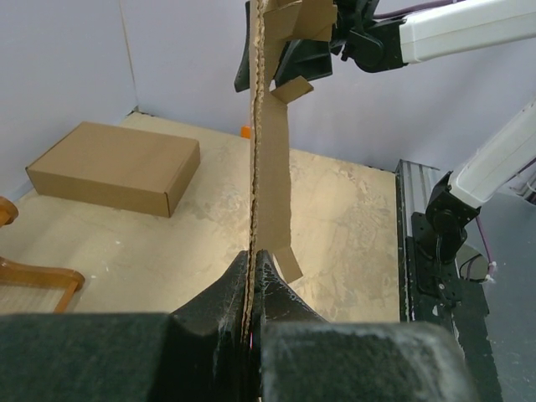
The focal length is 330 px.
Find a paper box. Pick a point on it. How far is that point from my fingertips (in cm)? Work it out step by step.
Where the fingertips would meet: at (254, 258), depth ≈ 14.8 cm
Paper box: at (121, 167), depth ≈ 60.2 cm
Forward = object depth - fingertip depth = 60.2 - 14.8 = 45.4 cm
Right of the fingertips ≈ -27.1 cm
Down from the fingertips ≈ -9.1 cm
Straight-line distance = √(forward² + right² + down²) = √(45.4² + (-27.1)² + (-9.1)²) = 53.7 cm
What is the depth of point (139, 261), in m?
0.527
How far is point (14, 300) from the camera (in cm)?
45.4
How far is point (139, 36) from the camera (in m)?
0.801
